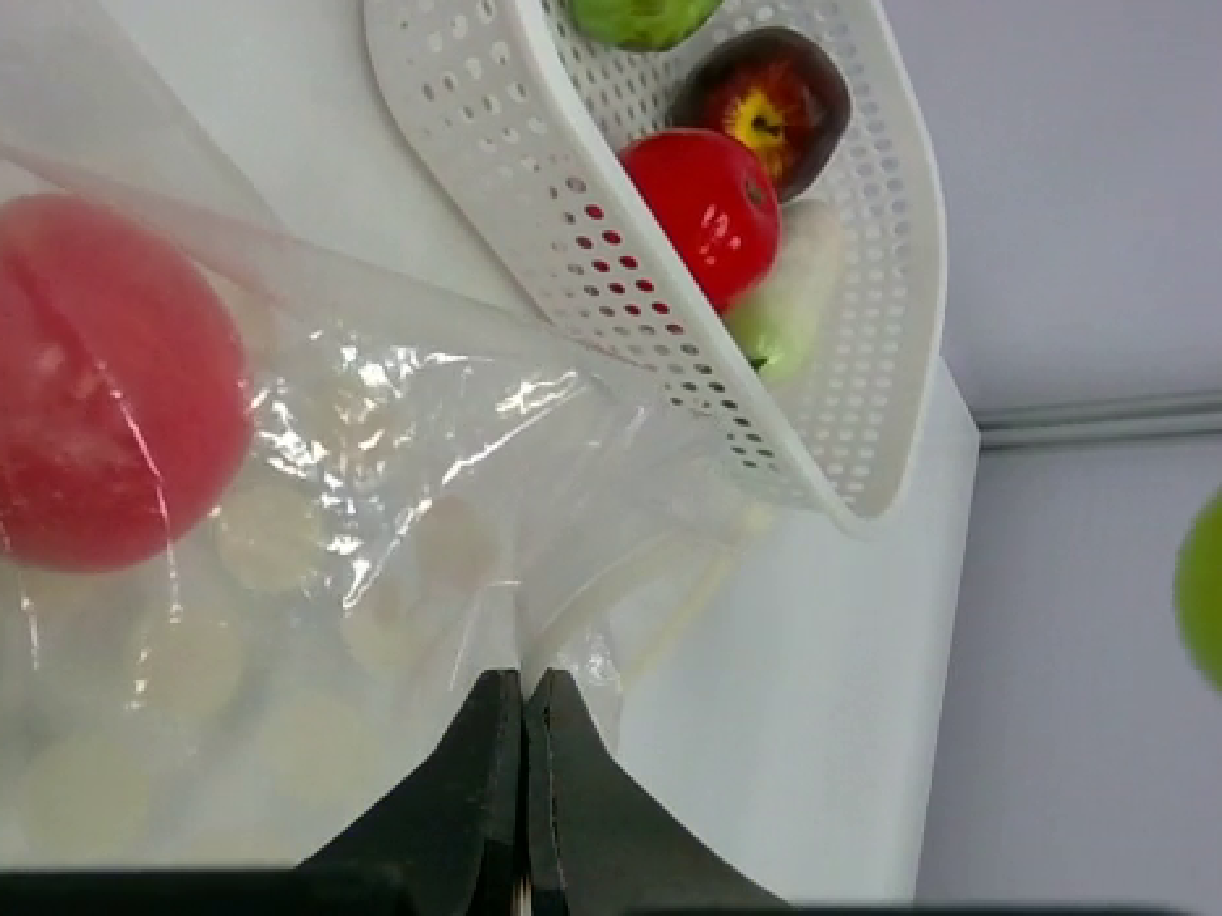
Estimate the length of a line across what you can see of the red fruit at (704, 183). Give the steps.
Real span ≈ 6.7 cm
Edge pixels: (671, 132), (763, 275)
Span in pixels = √((763 - 671)² + (275 - 132)²) = 170 px
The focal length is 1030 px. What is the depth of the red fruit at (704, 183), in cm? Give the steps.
Depth = focal length · real span / span in pixels = 1030 · 6.7 / 170 = 40.6 cm
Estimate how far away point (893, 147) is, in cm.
52.9
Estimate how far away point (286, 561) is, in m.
0.303
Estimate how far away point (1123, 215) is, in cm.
66.8
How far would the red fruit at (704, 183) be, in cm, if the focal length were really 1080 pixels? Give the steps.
Depth = focal length · real span / span in pixels = 1080 · 6.7 / 170 = 42.6 cm
